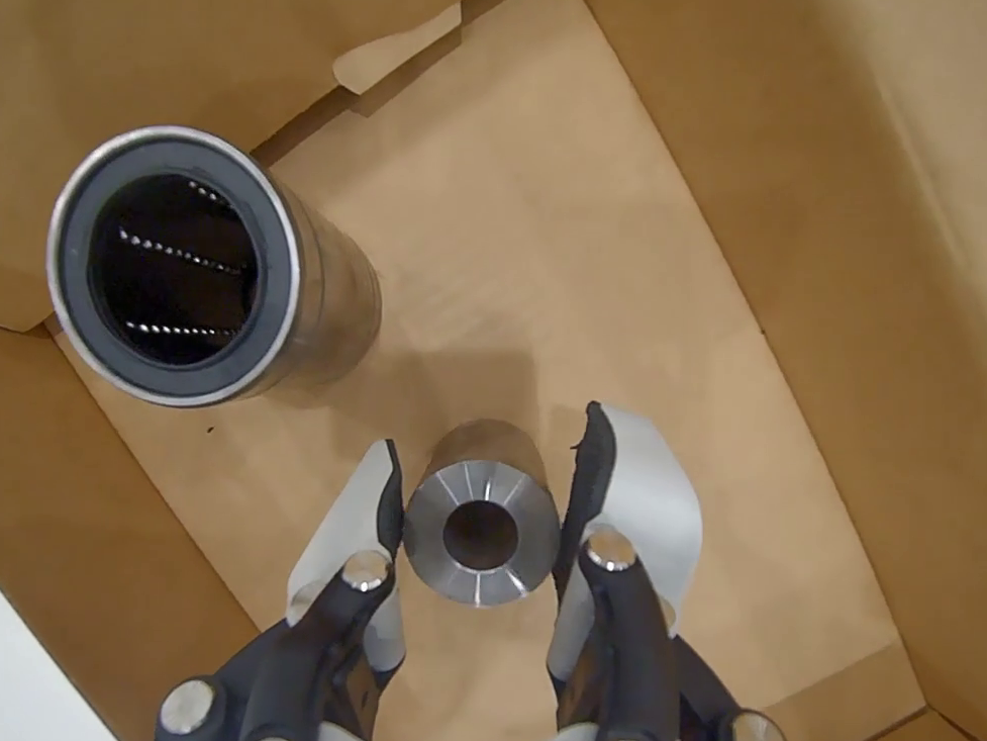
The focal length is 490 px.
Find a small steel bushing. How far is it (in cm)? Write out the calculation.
Position in the image: (475, 536)
Edge pixels: (407, 513), (557, 513)
Span in the image = 557 - 407 = 150 px
True span ~ 3.3 cm
Depth = focal length * true span / span in the image = 490 * 3.3 / 150 = 10.8 cm
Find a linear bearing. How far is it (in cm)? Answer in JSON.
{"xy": [171, 264], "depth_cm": 10.4}
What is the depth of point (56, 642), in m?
0.112
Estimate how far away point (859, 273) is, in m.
0.088
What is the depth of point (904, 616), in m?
0.138
